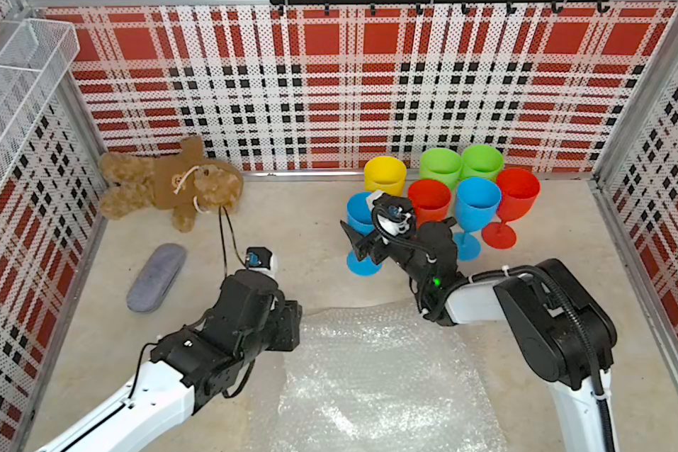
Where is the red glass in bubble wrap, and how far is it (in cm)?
(517, 191), 98.9 cm
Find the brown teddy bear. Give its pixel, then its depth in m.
(188, 184), 1.116 m
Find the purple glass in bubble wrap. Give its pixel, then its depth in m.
(159, 269), 1.035 m
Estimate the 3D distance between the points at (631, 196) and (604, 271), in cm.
21.6
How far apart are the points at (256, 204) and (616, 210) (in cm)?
84.7
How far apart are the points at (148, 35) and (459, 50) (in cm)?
60.8
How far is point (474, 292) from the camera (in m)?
0.730
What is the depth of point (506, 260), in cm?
108.9
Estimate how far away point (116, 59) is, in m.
1.035
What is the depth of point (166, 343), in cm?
58.2
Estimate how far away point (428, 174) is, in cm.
102.4
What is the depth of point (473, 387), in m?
0.863
